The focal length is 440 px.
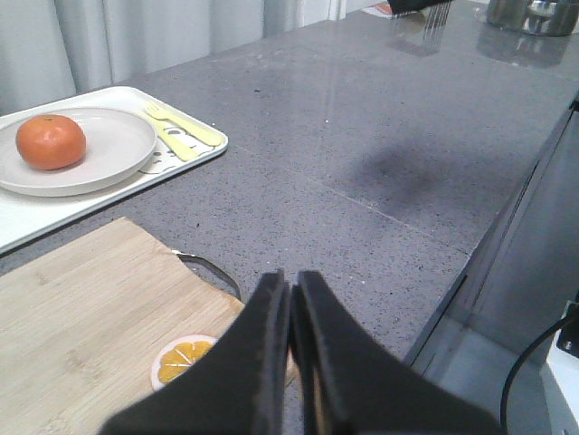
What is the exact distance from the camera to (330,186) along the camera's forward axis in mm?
549

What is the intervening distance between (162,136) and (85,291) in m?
0.293

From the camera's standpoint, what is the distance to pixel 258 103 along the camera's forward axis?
0.742 meters

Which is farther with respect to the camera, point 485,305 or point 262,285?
point 485,305

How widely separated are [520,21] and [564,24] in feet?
0.365

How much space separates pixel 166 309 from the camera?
36.1 centimetres

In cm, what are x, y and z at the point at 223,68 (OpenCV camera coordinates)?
(-13.1, -25.1, 86.6)

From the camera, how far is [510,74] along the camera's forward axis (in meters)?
0.924

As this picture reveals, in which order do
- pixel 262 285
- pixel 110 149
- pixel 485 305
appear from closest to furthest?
pixel 262 285
pixel 110 149
pixel 485 305

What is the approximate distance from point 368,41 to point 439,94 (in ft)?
1.074

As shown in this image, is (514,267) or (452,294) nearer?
(452,294)

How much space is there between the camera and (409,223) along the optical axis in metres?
0.497

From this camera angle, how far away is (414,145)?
0.650m

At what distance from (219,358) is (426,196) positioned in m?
0.502

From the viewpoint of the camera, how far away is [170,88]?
77.0 cm

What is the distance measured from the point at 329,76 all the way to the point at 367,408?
847 mm

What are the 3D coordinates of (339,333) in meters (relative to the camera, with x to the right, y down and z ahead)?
(0.010, 0.026, 0.086)

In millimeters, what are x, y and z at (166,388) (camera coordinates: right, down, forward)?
(-18, 28, 66)

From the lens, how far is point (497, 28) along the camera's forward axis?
1.227 meters

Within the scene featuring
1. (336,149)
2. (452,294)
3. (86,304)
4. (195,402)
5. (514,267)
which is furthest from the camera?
(514,267)

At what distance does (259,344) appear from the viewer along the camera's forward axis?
82 millimetres

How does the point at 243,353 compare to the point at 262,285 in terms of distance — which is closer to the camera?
the point at 243,353

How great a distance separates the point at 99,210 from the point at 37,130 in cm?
11.5
